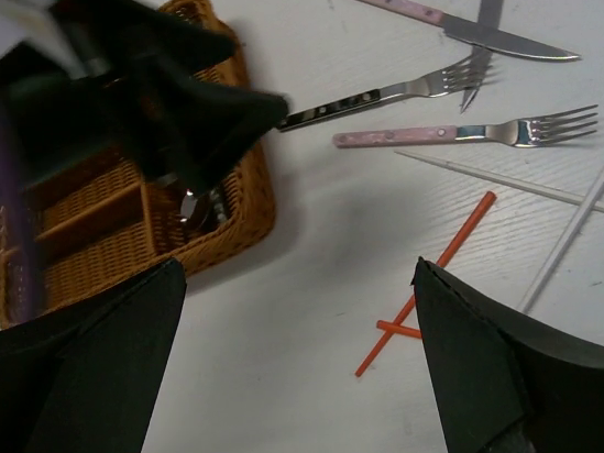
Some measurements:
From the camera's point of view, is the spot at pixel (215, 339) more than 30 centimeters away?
Yes
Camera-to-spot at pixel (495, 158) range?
It's 34.0 centimeters away.
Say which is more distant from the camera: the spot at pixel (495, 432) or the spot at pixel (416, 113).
Looks like the spot at pixel (416, 113).
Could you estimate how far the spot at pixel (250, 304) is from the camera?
43.4 centimeters or so.
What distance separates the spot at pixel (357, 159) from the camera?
Somewhere near 40.1 centimeters.
